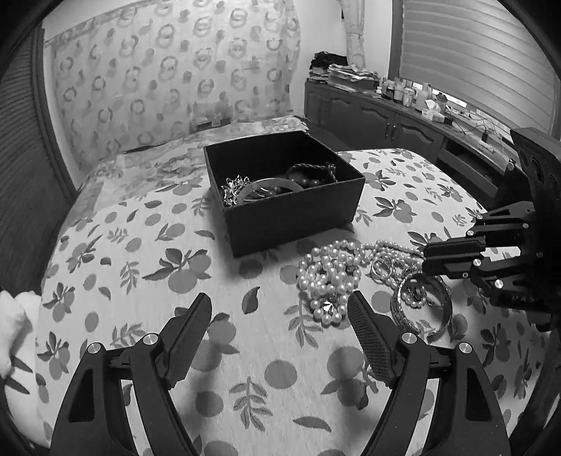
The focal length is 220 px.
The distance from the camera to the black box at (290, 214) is 0.17 meters.
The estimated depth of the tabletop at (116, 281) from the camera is 0.16 meters.
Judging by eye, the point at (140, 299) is 0.15 meters from the camera.
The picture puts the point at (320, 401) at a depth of 0.11 meters.
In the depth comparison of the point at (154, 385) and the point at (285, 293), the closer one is the point at (154, 385).
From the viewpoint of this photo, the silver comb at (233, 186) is 0.24 meters away.
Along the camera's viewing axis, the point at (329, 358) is 0.13 meters out.
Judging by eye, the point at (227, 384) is 0.12 meters from the camera.
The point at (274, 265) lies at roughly 0.18 meters from the camera.
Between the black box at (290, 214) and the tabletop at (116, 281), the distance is 0.18 meters.
